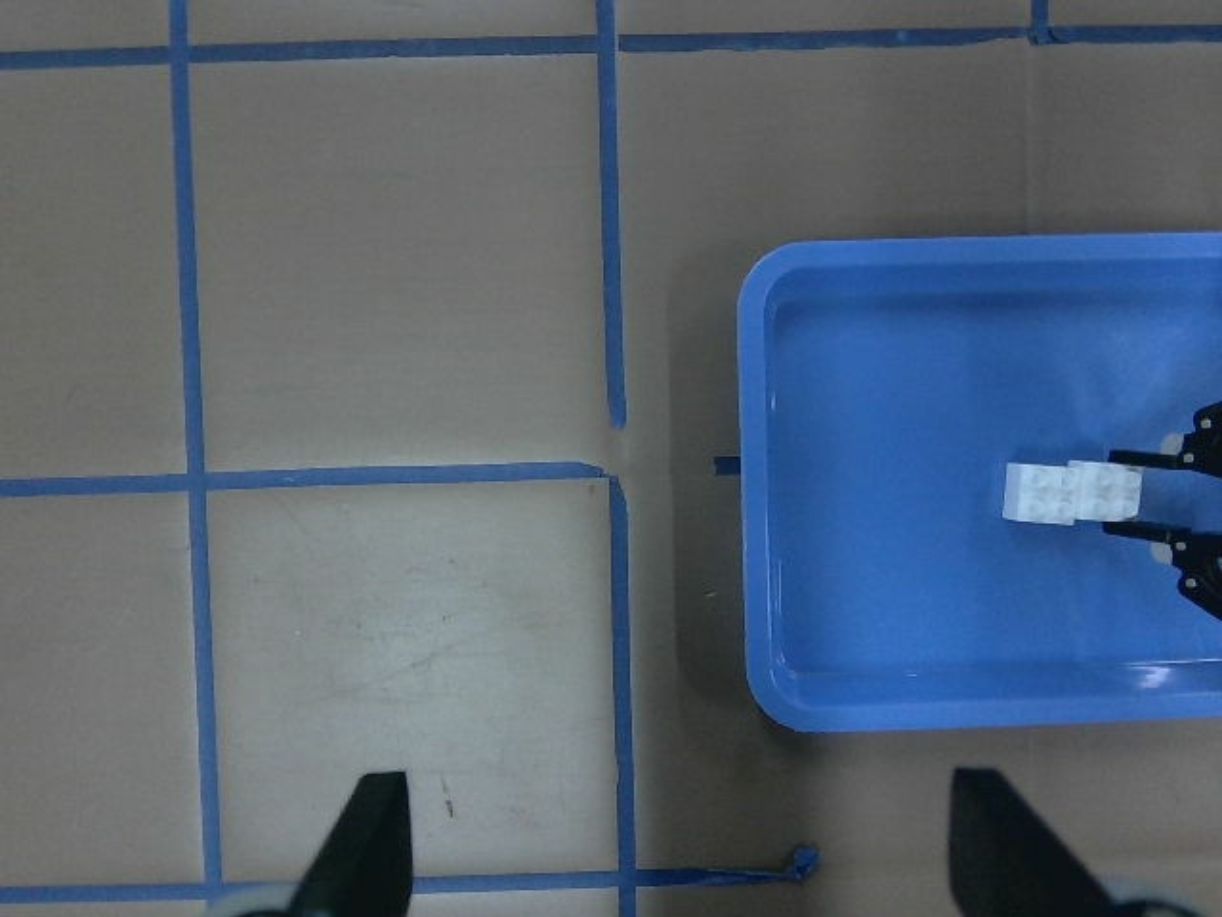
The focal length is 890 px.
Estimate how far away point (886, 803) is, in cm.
51.6
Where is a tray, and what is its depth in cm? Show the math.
Location: (860, 574)
Opposite edges: (978, 239), (989, 726)
Apparent span = √((989 - 978)² + (726 - 239)²) = 487 px
Physical span ≈ 26.3 cm
Distance from the camera = focal length · physical span / apparent span = 890 · 26.3 / 487 = 48.1 cm
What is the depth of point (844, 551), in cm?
51.0
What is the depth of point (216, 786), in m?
0.513
